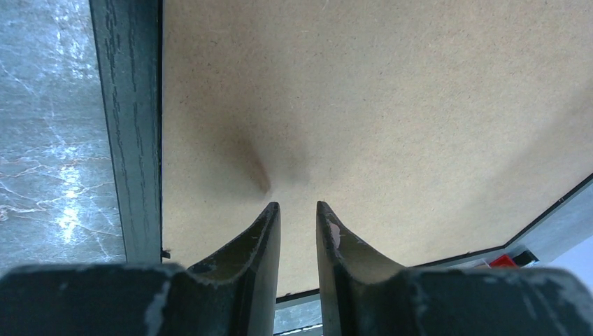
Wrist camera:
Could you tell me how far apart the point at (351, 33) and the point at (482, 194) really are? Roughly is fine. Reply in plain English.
The distance from the point at (351, 33) to the point at (482, 194) is 8 inches.
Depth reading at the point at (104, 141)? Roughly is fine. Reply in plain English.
Looking through the camera, the point at (104, 141) is about 5 inches away.
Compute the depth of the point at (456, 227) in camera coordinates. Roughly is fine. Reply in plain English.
The image puts the point at (456, 227) at a depth of 11 inches.
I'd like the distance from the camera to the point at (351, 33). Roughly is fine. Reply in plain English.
Looking through the camera, the point at (351, 33) is about 5 inches away.
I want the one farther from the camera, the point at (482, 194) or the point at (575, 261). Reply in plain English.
Out of the point at (482, 194) and the point at (575, 261), the one further from the camera is the point at (575, 261).
